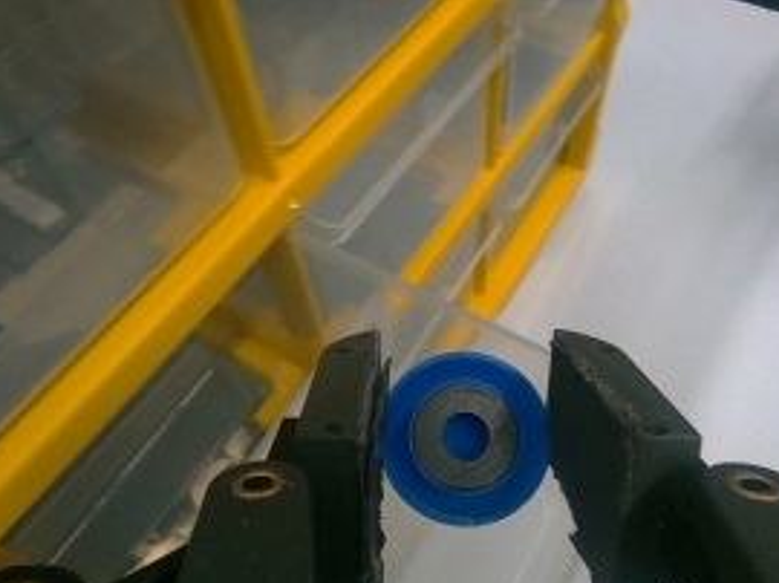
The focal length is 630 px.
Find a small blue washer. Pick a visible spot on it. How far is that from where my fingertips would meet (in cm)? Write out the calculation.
Where the fingertips would meet: pixel (466, 385), depth ≈ 11.4 cm
Small blue washer: pixel (468, 370), depth ≈ 9.0 cm
Forward = object depth − fingertip depth = 9.0 − 11.4 = -2.4 cm
Right of the fingertips ≈ -0.2 cm
Down from the fingertips ≈ -0.4 cm
Total distance = √(forward² + right² + down²) = √((-2.4)² + (-0.2)² + (-0.4)²) = 2.4 cm
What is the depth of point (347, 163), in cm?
16.9
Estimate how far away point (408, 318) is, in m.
0.156
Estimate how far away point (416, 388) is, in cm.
9.0
